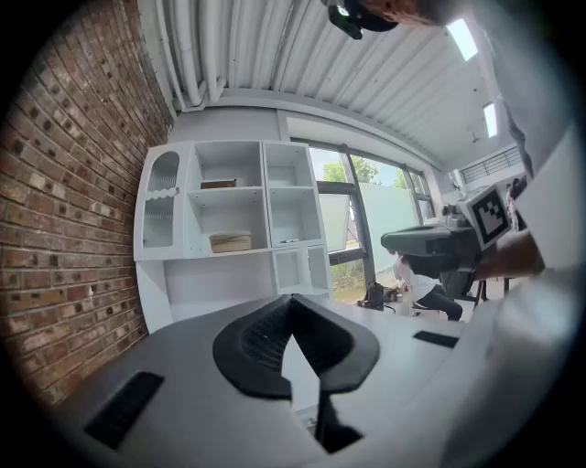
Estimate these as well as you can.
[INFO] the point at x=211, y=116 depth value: 97.2 cm
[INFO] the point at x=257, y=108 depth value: 113.9 cm
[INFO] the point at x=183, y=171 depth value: 56.2 cm
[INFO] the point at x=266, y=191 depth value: 68.7 cm
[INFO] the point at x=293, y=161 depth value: 95.4 cm
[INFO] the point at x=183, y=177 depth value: 55.9 cm
